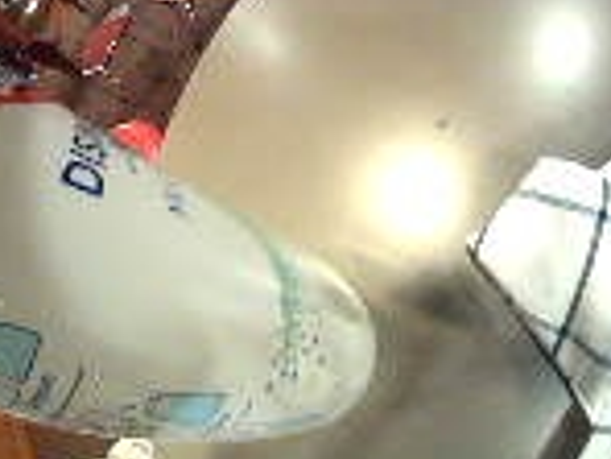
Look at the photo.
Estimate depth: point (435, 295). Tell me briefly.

Estimated at 0.175 metres.

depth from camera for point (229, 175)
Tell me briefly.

Close to 0.252 metres.

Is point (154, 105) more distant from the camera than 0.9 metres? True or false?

true

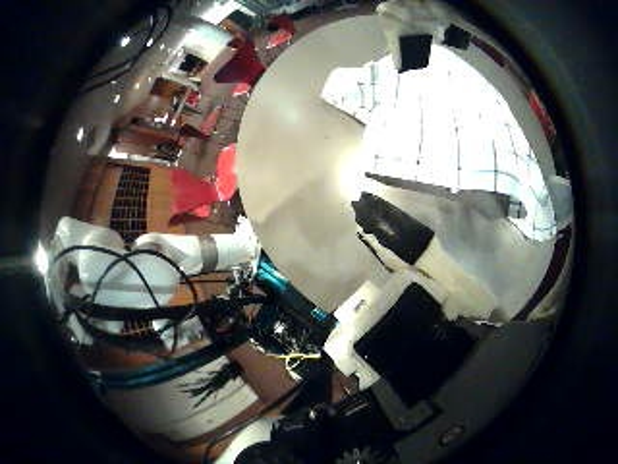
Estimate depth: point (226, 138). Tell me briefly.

Estimated at 1.748 metres.

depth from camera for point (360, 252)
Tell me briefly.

Close to 0.217 metres.

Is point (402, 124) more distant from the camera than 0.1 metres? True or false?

true

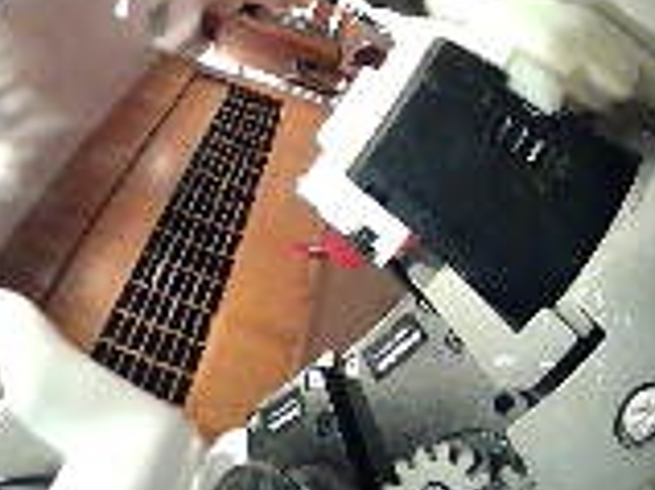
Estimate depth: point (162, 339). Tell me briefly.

Estimated at 2.677 metres.

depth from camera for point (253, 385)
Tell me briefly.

Close to 2.826 metres.

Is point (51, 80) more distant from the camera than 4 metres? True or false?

false

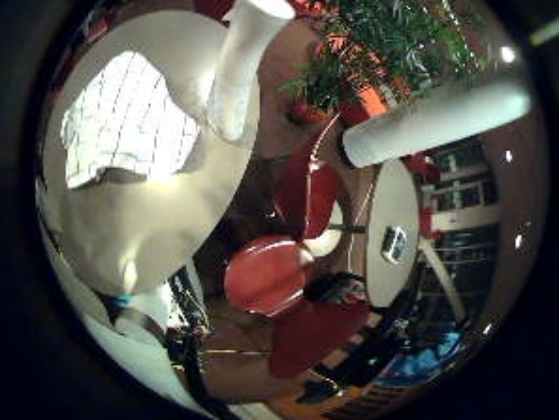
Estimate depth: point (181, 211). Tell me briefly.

Estimated at 0.253 metres.

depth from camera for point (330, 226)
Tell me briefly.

Close to 1.283 metres.

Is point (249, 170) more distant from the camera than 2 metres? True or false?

false

